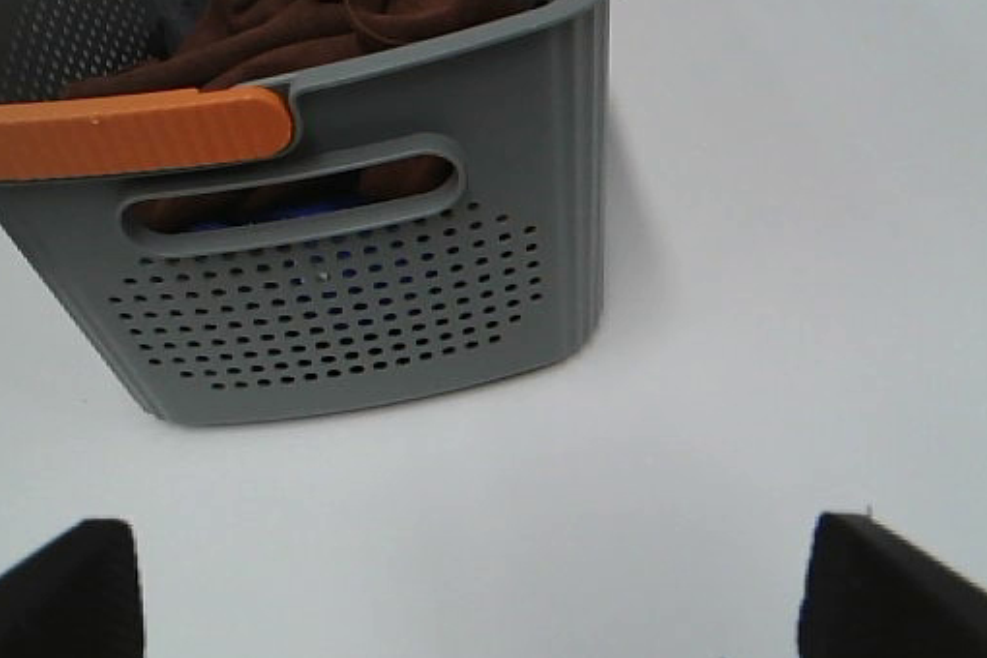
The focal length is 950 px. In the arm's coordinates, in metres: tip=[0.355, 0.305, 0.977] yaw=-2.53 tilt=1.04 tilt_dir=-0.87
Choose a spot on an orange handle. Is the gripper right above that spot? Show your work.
Orange handle: pixel (70, 126)
Where the gripper would land: below the picture
Error right in the picture ~ -0.133 m
Error up in the picture ~ 0.185 m
Picture right, in the arm's axes = (cos(yaw), sin(yaw)) = (cos(-2.53), sin(-2.53)) = (-0.819, -0.574)
Picture up, in the arm's axes = (-sin(yaw), cos(yaw)) = (0.574, -0.819)
Move = error right * picture right + error up * picture up = -0.133 * (-0.819, -0.574) + 0.185 * (0.574, -0.819) = (0.215, -0.075) m
Target = tip + move = (0.355, 0.305) + (0.215, -0.075) = (0.570, 0.230) m
Distance to move = sqrt(0.215**2 + (-0.075)**2) = 0.228 m
Lined up (within 0.02 m)? 0.228 >= 0.02, so no
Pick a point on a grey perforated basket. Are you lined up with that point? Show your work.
Grey perforated basket: pixel (341, 299)
Where the gripper would land: below the picture
Error right in the picture ~ -0.072 m
Error up in the picture ~ 0.196 m
Picture right, in the arm's axes = (cos(yaw), sin(yaw)) = (cos(-2.53), sin(-2.53)) = (-0.819, -0.574)
Picture up, in the arm's axes = (-sin(yaw), cos(yaw)) = (0.574, -0.819)
Move = error right * picture right + error up * picture up = -0.072 * (-0.819, -0.574) + 0.196 * (0.574, -0.819) = (0.171, -0.119) m
Target = tip + move = (0.355, 0.305) + (0.171, -0.119) = (0.526, 0.186) m
Distance to move = sqrt(0.171**2 + (-0.119)**2) = 0.208 m
Lined up (within 0.02 m)? 0.208 >= 0.02, so no
